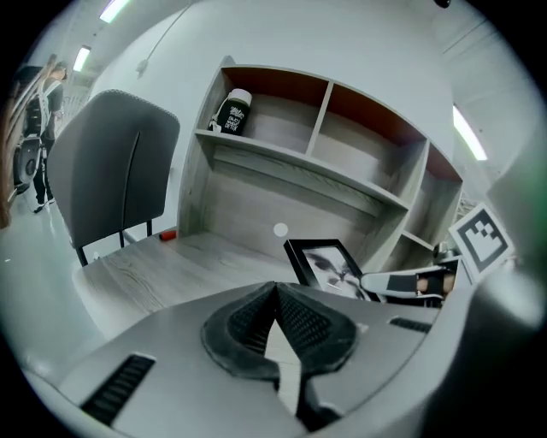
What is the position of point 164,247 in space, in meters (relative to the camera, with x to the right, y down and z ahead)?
(-0.316, 0.081, 0.307)

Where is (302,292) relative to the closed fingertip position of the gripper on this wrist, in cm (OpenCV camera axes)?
(1.3, -0.1, -2.6)

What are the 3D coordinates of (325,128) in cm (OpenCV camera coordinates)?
(16.4, -28.5, 33.8)

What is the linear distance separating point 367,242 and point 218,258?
0.490 metres

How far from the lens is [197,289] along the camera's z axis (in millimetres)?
243

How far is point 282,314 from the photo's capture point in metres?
0.094

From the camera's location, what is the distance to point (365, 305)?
0.187ft

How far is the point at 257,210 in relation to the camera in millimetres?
440

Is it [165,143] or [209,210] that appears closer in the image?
[165,143]

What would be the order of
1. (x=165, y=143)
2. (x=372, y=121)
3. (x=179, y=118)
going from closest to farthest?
1. (x=372, y=121)
2. (x=165, y=143)
3. (x=179, y=118)

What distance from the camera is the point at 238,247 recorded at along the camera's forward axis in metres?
0.457

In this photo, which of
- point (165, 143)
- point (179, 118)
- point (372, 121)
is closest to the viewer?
point (372, 121)

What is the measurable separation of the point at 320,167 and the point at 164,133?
462 mm

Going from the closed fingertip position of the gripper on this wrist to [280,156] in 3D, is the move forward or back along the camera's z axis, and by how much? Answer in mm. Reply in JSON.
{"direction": "forward", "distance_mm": 202}

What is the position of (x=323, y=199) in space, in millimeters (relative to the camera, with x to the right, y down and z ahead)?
(163, -65, 396)

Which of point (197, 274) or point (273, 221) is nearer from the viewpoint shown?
point (197, 274)

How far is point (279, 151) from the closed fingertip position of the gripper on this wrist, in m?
0.253

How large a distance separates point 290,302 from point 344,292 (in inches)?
3.83

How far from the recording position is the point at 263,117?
35.5 centimetres

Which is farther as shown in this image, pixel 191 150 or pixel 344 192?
pixel 344 192

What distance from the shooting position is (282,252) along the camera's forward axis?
46.6 centimetres

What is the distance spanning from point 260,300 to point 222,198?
427mm

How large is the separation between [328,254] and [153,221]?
75.7 centimetres

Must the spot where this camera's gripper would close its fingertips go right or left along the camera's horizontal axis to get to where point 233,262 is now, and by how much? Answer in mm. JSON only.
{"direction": "left", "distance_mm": 128}

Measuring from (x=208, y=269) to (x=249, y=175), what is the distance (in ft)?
1.025

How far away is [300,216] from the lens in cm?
42.3

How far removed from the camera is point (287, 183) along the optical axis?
0.401 metres
